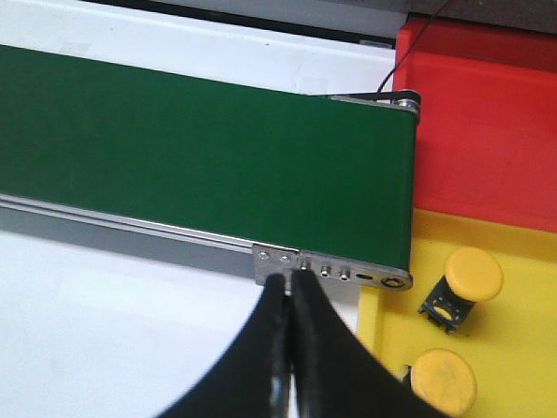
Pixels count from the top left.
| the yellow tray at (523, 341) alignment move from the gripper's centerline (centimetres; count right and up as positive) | [17.9, -17.0] |
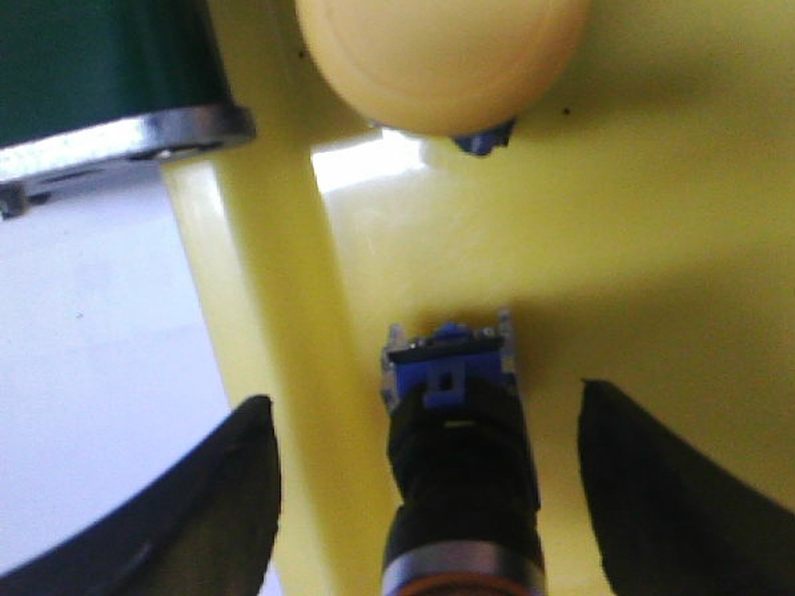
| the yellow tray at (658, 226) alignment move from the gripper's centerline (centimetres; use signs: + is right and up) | [5.6, 2.1] |
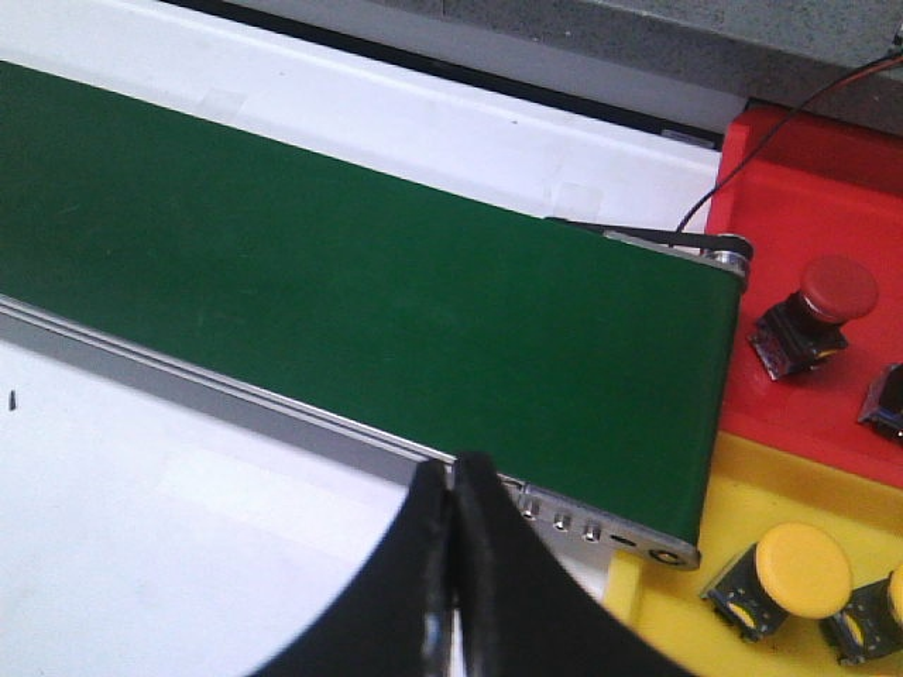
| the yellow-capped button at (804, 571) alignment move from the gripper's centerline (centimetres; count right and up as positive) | [14.1, -12.4] |
